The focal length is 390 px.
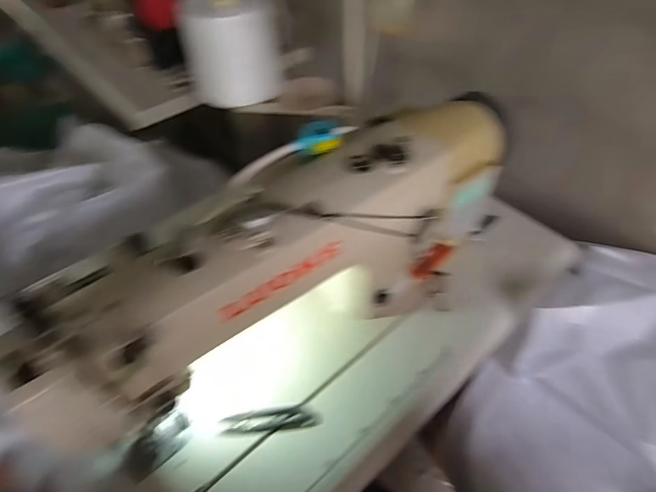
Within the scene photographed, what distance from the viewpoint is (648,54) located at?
64.2 cm

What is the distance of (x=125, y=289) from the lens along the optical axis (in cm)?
32.0

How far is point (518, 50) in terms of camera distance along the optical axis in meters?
0.802

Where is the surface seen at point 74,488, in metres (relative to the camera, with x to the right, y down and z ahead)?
(-0.264, 0.253, 0.417)

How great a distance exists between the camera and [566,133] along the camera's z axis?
761mm

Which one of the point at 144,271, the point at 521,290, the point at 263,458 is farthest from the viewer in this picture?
the point at 521,290

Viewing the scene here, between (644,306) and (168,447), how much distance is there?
0.688m

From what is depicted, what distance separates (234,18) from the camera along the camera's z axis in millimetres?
694

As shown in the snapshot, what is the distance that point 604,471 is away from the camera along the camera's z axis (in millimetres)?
566

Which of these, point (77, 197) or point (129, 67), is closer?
point (77, 197)

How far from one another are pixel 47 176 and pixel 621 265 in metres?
1.149

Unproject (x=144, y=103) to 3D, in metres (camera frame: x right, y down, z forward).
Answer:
(-0.498, -0.388, 1.107)

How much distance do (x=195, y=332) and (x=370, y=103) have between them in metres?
0.585

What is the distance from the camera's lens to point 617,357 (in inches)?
23.40

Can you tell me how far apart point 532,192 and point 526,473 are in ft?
1.768

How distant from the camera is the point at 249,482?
0.421m

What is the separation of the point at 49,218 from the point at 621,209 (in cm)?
111.3

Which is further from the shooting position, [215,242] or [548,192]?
[548,192]

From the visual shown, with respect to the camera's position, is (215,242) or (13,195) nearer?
(215,242)

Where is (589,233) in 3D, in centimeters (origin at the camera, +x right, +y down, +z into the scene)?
(50.6, -2.4, 73.2)

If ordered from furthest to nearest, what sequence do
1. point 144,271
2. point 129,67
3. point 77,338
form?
point 129,67 > point 144,271 > point 77,338

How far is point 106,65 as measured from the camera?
1114 mm

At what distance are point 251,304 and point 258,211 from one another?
0.084 metres
